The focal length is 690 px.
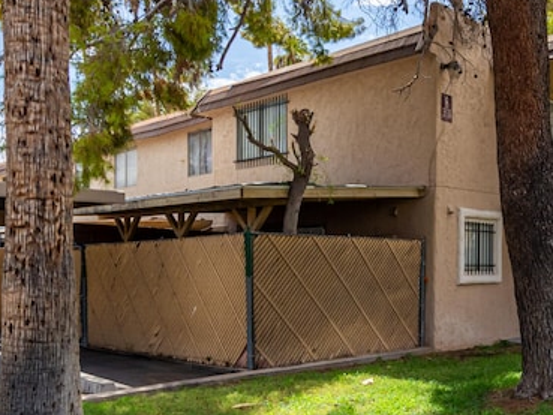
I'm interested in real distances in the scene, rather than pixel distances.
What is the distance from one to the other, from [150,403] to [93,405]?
25.7 inches

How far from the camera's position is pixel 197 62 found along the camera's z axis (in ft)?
31.9

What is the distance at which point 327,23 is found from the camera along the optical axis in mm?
10627

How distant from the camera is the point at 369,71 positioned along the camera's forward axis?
13678 mm

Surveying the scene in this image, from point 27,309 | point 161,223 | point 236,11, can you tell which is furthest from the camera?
point 161,223

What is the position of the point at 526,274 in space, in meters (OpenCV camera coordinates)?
(2.95, 0.80, 7.92)

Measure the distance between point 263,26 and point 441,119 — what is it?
3.84 metres

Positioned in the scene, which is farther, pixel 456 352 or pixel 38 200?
pixel 456 352

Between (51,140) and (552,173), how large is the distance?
6.06 metres

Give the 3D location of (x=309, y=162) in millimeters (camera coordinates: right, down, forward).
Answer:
(525, -709, 10811)

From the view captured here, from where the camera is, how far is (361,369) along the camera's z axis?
10.5 metres

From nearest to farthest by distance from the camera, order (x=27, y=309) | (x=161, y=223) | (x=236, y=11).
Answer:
1. (x=27, y=309)
2. (x=236, y=11)
3. (x=161, y=223)

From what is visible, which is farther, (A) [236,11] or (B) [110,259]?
(B) [110,259]

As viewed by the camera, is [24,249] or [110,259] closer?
[24,249]

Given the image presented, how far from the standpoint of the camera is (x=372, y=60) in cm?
1319

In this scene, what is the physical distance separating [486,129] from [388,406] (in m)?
7.71

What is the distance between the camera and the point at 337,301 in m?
11.5

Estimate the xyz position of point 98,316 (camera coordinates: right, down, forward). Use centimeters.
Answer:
(-362, 223, 1457)

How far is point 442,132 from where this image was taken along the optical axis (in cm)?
1257

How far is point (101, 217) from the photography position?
1537 centimetres

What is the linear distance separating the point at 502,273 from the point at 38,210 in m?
11.7

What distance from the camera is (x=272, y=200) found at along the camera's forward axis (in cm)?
1121

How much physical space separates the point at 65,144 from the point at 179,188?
15.5 meters
